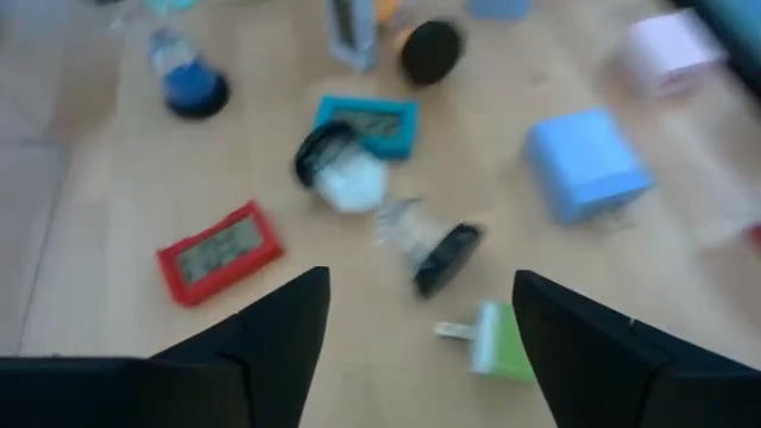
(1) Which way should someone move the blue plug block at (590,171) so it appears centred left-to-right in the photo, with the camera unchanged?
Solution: left
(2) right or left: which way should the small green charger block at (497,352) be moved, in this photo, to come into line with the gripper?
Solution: left
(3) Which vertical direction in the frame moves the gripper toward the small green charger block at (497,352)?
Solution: down
